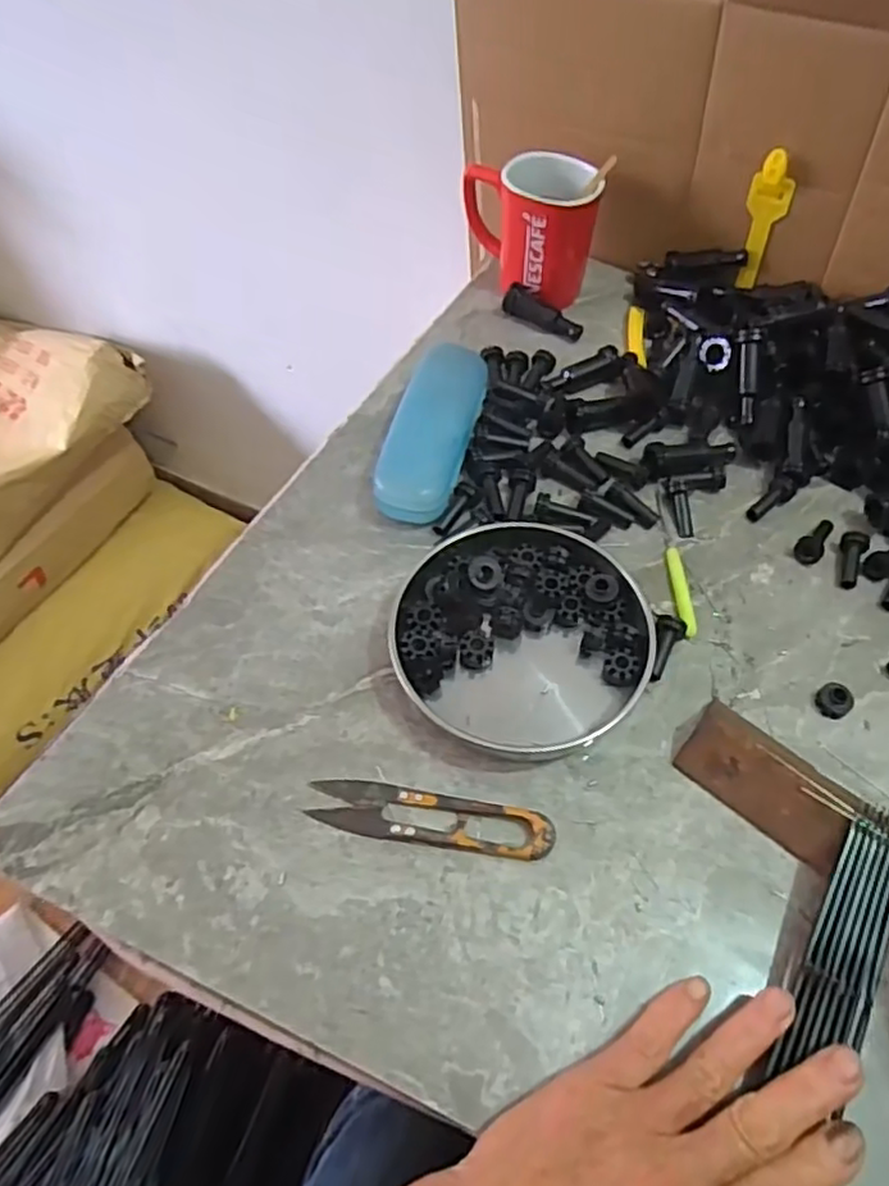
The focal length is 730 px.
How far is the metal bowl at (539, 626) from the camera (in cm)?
40.2
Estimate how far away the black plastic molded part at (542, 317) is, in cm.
57.6
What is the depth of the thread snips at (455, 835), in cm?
35.2
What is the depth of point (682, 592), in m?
0.439
